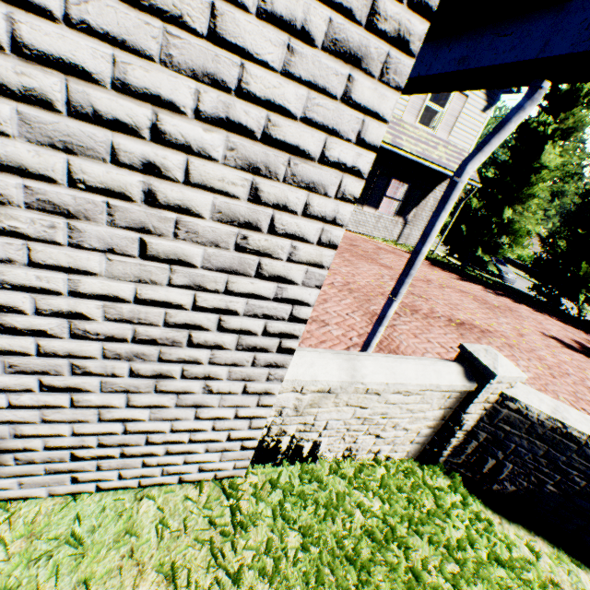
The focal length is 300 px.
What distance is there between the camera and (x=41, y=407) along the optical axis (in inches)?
59.4

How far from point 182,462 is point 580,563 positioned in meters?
3.96

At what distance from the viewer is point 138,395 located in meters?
1.64

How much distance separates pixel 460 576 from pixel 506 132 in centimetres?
348

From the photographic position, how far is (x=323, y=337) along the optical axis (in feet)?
14.8

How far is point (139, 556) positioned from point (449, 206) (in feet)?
10.4

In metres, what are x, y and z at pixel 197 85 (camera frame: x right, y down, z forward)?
(-0.34, -0.72, 1.02)

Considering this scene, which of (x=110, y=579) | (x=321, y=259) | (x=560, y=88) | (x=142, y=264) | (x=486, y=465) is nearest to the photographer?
(x=142, y=264)

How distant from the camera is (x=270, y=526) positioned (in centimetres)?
222

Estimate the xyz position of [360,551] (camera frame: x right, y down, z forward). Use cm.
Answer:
(51, 198, 227)

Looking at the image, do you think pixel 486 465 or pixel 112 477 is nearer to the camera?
pixel 112 477

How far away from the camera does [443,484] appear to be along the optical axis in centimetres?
324

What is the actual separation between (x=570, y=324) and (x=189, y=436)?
1275cm

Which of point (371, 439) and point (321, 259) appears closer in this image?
point (321, 259)

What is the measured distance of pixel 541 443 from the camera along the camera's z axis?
9.40 feet

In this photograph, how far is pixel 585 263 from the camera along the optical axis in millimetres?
13469

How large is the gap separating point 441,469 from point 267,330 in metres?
2.98

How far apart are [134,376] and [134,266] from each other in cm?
65

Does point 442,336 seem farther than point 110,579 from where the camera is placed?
Yes

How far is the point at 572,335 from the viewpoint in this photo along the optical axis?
8750 mm

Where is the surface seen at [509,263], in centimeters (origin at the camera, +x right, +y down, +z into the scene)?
(2423, -359, 3334)

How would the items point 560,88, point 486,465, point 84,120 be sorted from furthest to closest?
point 560,88, point 486,465, point 84,120

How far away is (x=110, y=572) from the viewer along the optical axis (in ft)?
5.77
